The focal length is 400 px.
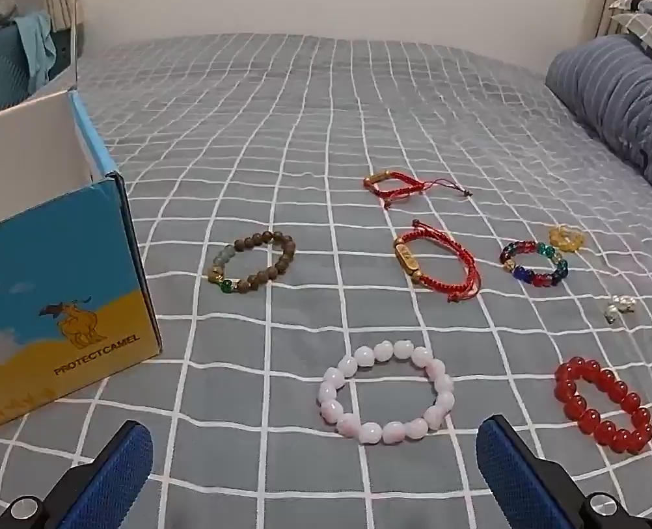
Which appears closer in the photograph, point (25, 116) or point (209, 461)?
point (209, 461)

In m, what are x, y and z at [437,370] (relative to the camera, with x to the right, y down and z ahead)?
(0.064, 0.059, 0.216)

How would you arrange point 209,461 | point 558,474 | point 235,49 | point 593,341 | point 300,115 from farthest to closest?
point 235,49
point 300,115
point 593,341
point 209,461
point 558,474

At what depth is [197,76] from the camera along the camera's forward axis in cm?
84.4

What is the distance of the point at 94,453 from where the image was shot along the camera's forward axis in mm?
158

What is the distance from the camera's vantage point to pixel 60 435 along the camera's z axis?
6.42 inches

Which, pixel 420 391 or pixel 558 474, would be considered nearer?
pixel 558 474

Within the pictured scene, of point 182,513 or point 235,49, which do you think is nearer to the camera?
point 182,513

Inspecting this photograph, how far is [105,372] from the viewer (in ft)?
0.650

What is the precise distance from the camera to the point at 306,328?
24.6 cm

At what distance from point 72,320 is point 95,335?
18 millimetres

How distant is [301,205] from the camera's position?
0.358m

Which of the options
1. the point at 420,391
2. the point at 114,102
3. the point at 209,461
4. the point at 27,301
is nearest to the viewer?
the point at 27,301

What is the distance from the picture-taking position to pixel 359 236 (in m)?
0.322

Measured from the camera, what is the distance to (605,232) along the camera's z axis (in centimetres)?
39.1

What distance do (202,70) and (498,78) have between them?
0.783m

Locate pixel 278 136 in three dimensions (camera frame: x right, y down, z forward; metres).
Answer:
(-0.063, -0.173, 0.517)

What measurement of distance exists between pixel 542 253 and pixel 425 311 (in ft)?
0.521

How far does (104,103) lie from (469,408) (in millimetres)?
854

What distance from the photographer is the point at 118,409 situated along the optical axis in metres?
0.183

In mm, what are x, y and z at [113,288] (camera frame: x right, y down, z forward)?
(-104, 9, 176)

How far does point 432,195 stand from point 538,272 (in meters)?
0.139

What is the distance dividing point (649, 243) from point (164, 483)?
560 millimetres
